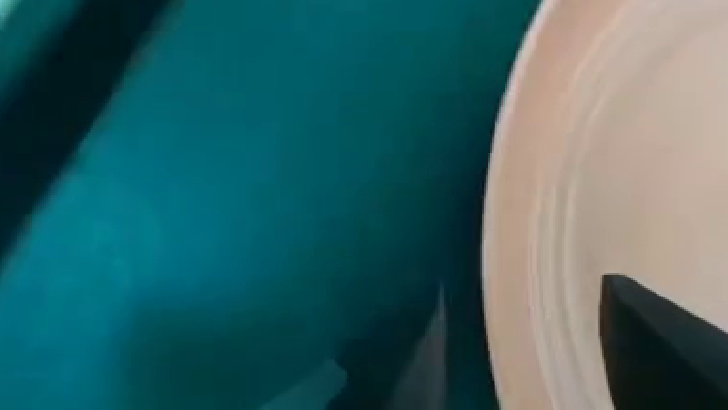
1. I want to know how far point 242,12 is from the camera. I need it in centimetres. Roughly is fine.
It's roughly 16 cm from the lens.
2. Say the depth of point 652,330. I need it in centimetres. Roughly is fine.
Close to 8 cm.
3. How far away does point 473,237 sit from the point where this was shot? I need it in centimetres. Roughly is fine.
About 16 cm.
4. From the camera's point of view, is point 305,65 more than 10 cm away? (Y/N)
Y
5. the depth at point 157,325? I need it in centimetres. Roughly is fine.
Roughly 15 cm.
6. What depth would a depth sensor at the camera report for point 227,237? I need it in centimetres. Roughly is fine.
Roughly 16 cm.
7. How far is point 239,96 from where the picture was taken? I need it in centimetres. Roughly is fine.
I'd estimate 16 cm.
